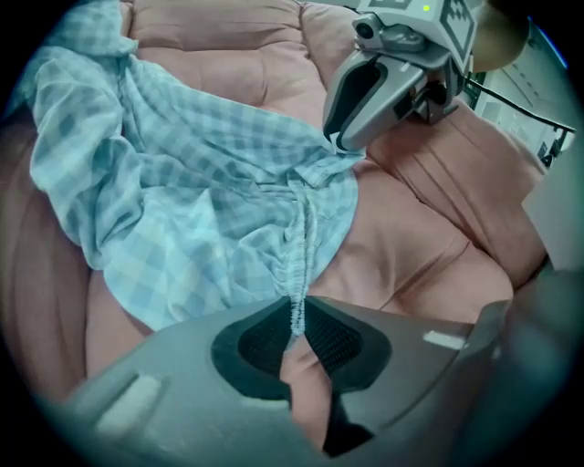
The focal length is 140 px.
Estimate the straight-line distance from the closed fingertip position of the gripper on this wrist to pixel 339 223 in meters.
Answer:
0.081

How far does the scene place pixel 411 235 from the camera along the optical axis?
0.429 feet

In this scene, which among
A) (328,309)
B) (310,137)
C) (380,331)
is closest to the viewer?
(380,331)

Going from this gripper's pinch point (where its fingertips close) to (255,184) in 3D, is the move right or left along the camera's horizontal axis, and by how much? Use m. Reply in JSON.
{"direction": "left", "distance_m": 0.052}

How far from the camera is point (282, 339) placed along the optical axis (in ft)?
0.288

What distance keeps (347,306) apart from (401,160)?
20.7 cm

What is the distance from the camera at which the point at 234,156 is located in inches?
5.56

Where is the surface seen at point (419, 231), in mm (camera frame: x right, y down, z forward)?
(147, 2, 130)

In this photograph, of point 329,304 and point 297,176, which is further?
point 297,176

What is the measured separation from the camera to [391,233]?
0.456ft

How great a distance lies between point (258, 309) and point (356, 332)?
5.9cm

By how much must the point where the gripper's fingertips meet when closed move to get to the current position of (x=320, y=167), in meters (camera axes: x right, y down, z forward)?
(0.022, -0.124, 0.038)

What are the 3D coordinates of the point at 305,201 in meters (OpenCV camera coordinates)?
(0.012, -0.031, 0.147)

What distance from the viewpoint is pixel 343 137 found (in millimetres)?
115

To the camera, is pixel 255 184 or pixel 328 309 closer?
pixel 328 309

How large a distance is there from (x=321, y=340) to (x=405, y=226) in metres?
0.149

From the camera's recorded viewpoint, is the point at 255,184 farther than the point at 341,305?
Yes

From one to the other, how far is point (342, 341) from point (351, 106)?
0.223 metres

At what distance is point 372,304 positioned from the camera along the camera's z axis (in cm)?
12.1

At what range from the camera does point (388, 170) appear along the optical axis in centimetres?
17.9

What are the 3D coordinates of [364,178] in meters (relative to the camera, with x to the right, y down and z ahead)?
(0.097, -0.071, 0.174)

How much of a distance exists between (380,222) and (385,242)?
0.024 meters

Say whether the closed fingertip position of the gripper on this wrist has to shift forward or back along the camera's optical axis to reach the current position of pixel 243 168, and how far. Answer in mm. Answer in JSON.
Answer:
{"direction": "forward", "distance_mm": 34}

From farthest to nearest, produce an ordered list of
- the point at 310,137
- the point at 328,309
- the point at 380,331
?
the point at 310,137 > the point at 328,309 > the point at 380,331

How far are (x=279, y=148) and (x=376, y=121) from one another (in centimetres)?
10.1

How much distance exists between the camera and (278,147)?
0.461 feet

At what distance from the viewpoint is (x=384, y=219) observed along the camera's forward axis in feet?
0.478
